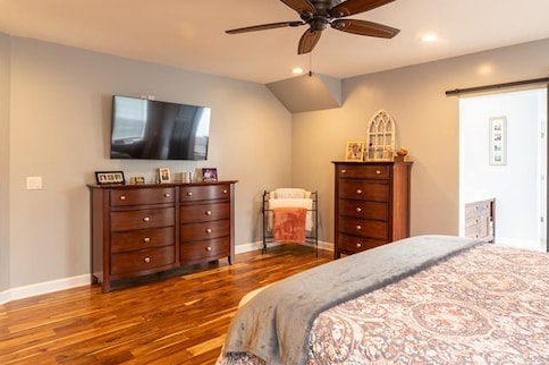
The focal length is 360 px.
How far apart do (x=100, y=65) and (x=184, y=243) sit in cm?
214

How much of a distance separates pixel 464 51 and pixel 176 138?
3363 millimetres

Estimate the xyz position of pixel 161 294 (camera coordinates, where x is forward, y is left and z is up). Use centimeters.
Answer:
(360, 109, -108)

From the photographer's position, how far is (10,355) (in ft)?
8.20

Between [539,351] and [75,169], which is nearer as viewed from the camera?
[539,351]

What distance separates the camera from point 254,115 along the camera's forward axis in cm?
531

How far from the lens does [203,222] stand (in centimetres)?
429

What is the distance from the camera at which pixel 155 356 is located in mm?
2464

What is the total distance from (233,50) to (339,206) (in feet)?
7.51

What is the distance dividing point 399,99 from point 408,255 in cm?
280

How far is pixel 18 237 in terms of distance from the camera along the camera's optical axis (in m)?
3.51

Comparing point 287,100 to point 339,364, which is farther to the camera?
point 287,100

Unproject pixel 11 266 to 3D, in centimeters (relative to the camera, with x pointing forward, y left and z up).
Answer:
(348, 245, -79)

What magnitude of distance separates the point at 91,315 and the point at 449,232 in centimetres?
369

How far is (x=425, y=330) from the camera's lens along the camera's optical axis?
1.30m

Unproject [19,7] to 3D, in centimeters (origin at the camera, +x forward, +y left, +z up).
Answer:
(273, 192, 132)

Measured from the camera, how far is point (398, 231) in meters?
4.20

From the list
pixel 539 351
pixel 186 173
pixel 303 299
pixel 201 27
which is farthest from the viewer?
pixel 186 173

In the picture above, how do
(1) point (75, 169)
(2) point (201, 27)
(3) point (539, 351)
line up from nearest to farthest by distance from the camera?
(3) point (539, 351)
(2) point (201, 27)
(1) point (75, 169)

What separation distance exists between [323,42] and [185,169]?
233 cm

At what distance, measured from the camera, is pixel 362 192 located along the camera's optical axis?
435 centimetres

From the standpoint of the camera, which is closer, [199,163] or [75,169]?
[75,169]

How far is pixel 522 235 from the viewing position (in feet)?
17.0
